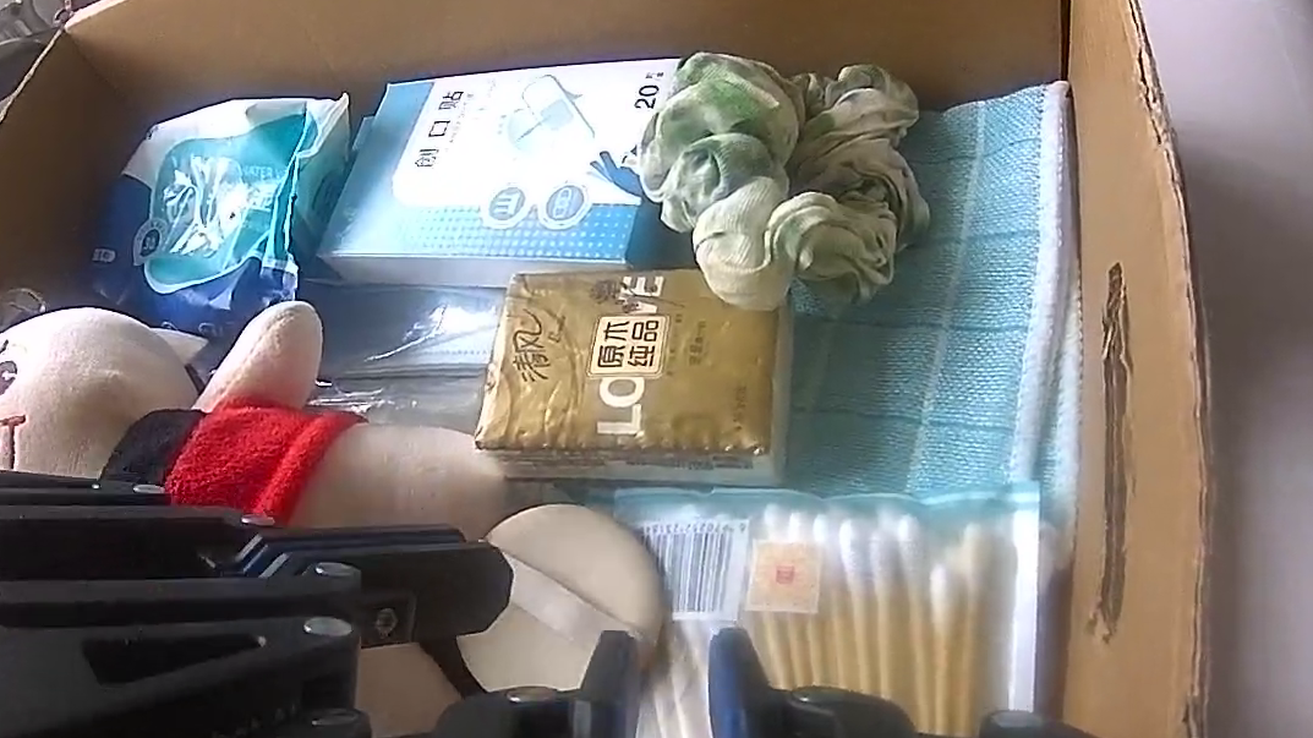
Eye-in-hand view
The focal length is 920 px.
Tapping the blue patterned cloth at <923, 389> on its left edge sends it which way, away from the centre or toward the centre of the image?
away from the centre
To set a cup at the far left of the pair in the image, next to which object should it go, the cotton swab pack at <896, 599> or the gold tissue pack at <617, 372>?
the gold tissue pack
For someone behind the camera facing the same way, is the blue patterned cloth at <923, 389> on their right-hand side?
yes
Switching this landscape shot to portrait by rotating it 90 degrees to the left, is the gold tissue pack at <617, 372> below or above the cotton swab pack at <896, 599>?
below
